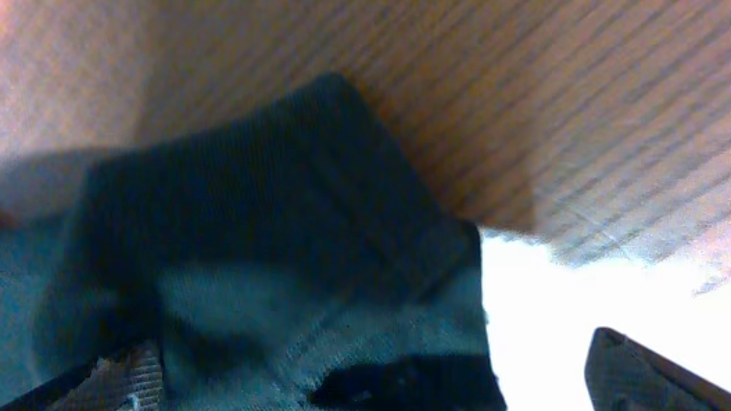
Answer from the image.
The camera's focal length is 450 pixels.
What's the camera's distance to the spot at pixel (551, 65)? Give it in m. Digits only.
Answer: 0.101
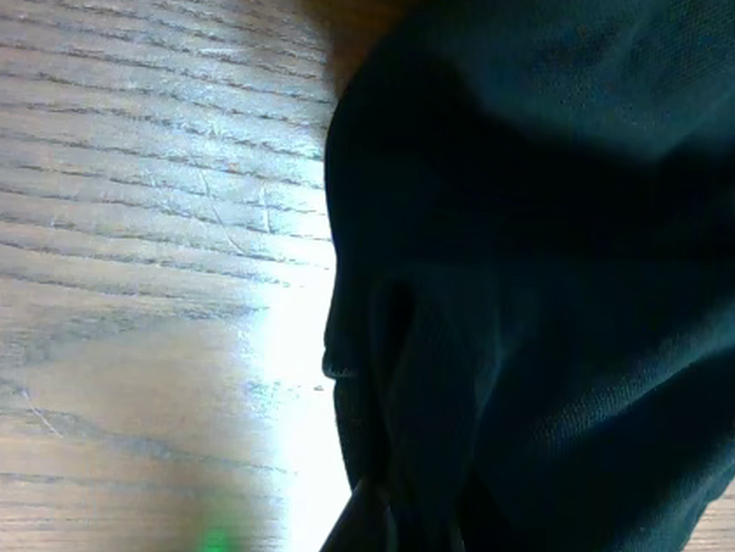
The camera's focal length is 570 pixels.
What's the camera's distance to the spot at pixel (643, 142)? Give it in m. Digits only.
Answer: 0.132
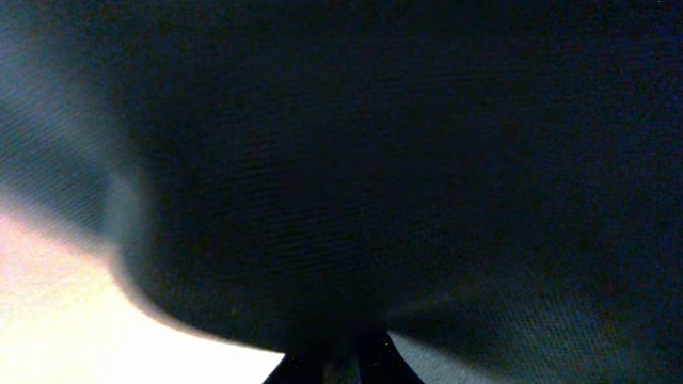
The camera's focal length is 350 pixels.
What's the camera's distance to the spot at pixel (21, 41)? Give it in m. Digits only.
Answer: 0.082
